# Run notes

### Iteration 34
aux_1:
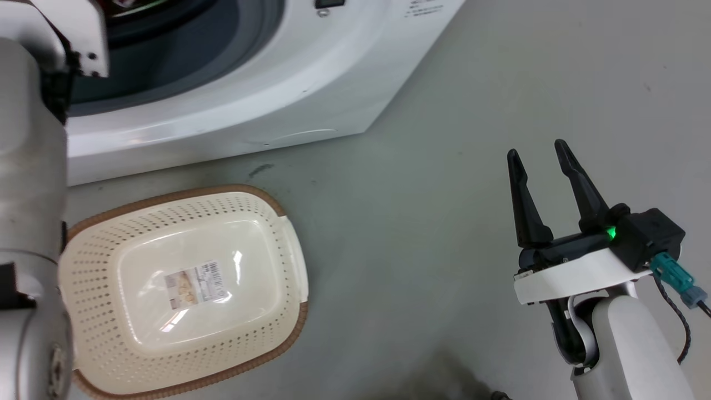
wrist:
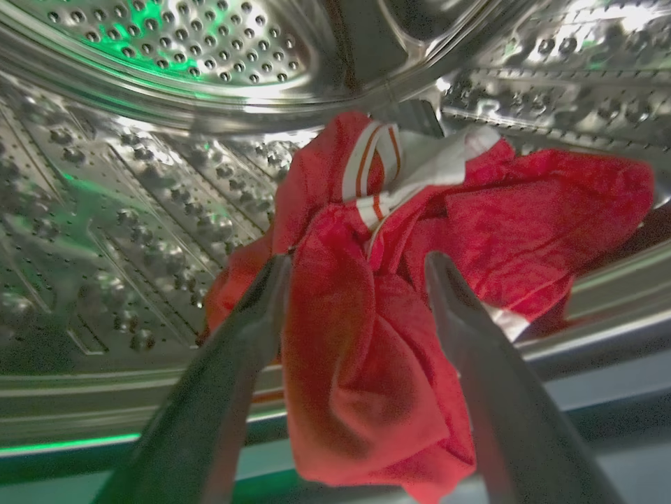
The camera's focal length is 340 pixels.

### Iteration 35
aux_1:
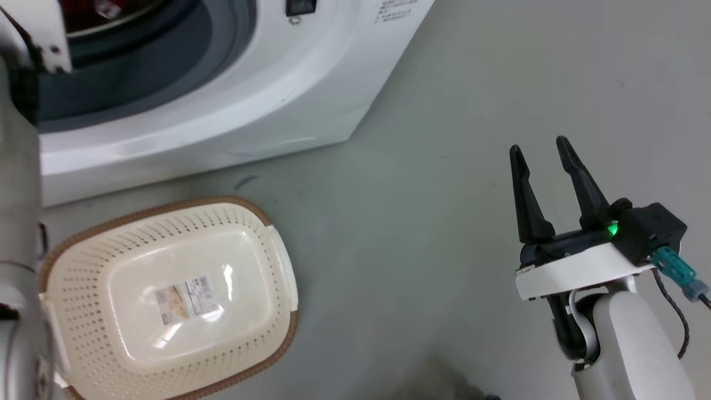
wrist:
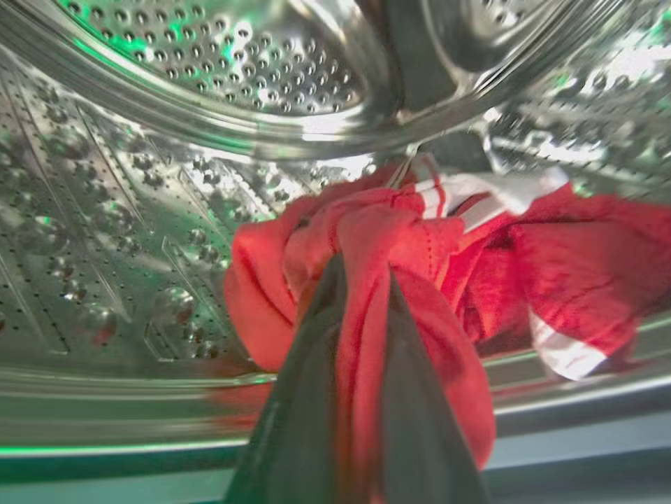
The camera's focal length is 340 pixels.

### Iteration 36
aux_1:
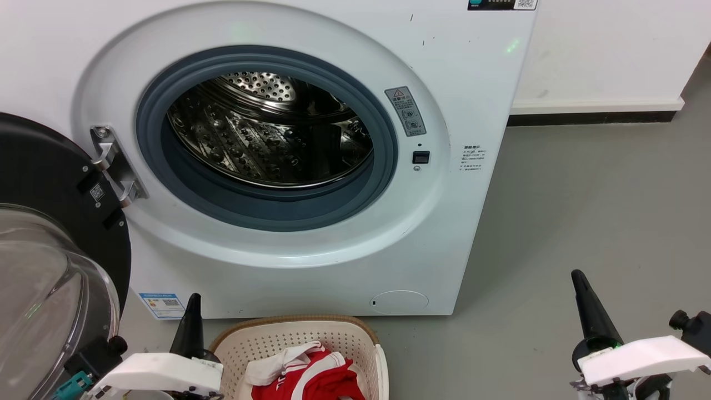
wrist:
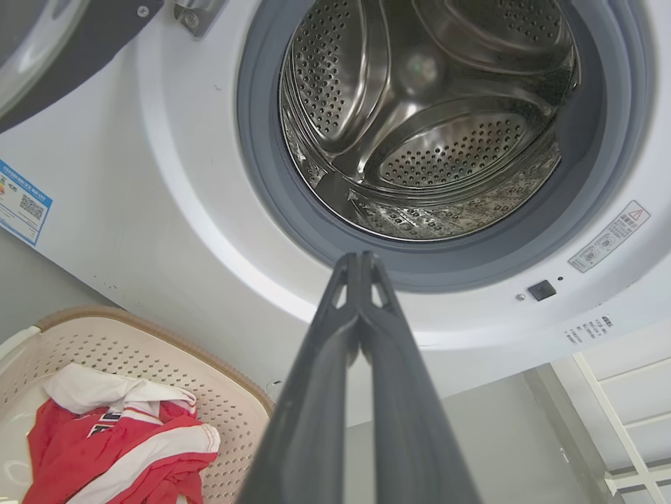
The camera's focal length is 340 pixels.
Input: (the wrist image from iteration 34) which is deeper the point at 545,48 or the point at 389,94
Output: point at 389,94
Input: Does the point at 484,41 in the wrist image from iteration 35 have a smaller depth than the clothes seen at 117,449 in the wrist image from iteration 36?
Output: yes
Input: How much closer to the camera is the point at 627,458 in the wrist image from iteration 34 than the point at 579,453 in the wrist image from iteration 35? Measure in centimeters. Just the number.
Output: 2.1
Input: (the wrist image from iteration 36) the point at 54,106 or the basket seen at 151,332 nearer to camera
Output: point at 54,106
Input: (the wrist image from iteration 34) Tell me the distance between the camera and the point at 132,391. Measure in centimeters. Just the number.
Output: 13.5
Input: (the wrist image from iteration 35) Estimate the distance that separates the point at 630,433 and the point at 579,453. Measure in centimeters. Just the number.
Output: 2.0
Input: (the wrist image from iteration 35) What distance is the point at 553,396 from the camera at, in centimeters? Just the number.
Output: 13.6
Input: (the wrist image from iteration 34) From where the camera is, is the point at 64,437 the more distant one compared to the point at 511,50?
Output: no
